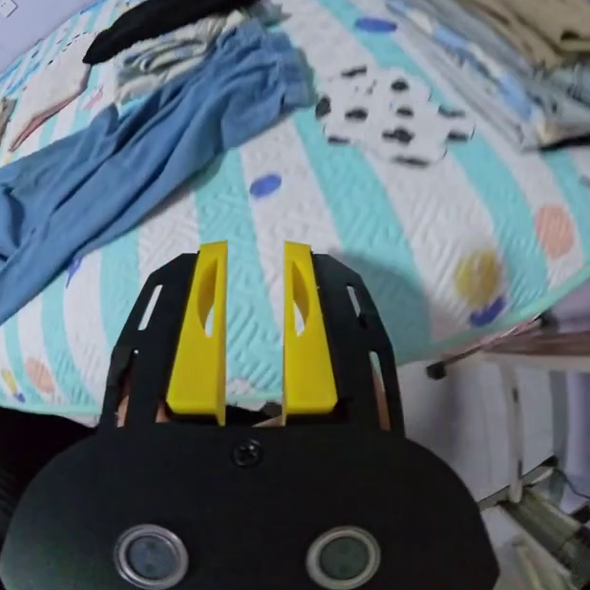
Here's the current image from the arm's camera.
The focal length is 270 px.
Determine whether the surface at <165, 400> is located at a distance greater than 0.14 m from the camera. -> No
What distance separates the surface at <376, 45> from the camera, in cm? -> 28.8 cm
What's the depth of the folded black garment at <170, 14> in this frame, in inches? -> 9.7 in
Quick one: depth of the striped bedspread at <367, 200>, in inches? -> 9.8 in
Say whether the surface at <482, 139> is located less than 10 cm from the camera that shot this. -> No
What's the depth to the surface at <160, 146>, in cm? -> 27.9 cm
